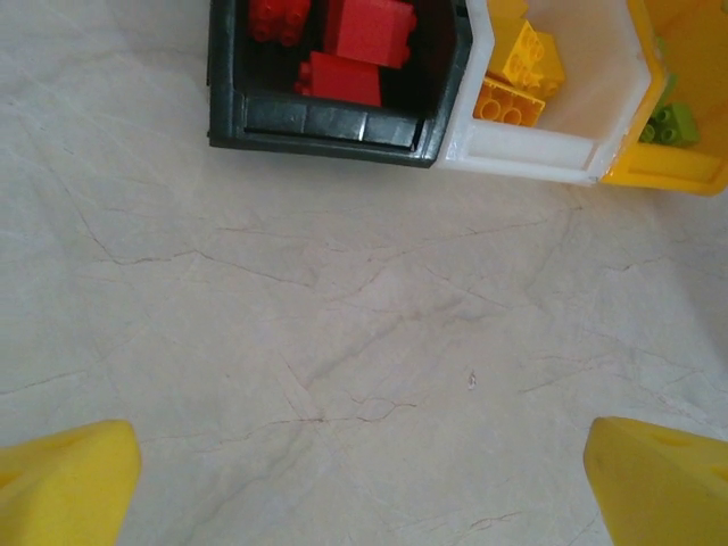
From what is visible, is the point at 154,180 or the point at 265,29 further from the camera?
the point at 265,29

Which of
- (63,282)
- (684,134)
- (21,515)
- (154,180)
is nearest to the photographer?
(21,515)

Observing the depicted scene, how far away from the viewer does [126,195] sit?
21.6 cm

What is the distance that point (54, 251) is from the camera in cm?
19.8

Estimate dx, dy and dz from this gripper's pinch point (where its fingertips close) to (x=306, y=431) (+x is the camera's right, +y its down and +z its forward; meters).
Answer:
(-0.025, 0.040, 0.120)

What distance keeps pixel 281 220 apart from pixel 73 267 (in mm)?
100

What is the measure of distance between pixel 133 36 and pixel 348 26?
0.12m

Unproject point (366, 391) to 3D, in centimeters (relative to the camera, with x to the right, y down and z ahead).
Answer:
(0.5, 6.0, 22.8)

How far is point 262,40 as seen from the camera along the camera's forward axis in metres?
0.26

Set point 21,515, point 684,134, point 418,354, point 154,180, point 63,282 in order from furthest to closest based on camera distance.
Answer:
point 684,134, point 418,354, point 154,180, point 63,282, point 21,515

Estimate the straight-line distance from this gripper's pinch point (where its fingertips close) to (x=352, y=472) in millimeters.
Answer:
135

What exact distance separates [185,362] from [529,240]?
22.2 centimetres

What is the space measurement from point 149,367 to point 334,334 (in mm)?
88

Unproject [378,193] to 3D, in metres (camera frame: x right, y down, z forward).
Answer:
(0.012, -0.048, 0.265)

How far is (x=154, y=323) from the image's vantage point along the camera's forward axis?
0.669ft

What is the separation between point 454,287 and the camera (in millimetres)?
264

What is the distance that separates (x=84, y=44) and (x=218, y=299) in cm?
15.3

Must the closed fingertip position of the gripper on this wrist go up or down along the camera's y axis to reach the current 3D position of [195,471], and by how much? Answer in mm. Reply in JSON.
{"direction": "down", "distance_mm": 50}

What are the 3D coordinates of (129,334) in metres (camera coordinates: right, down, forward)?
(-0.102, 0.027, 0.199)

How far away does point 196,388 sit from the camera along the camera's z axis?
0.662 ft

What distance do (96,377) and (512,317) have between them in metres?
0.22

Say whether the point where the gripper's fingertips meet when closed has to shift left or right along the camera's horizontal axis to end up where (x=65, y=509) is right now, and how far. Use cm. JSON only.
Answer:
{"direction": "left", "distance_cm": 4.8}

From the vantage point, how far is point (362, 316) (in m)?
0.24

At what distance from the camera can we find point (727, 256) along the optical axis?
0.36 m

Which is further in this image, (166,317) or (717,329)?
(717,329)

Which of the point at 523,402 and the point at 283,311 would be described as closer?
the point at 283,311

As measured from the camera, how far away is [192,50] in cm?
25.1
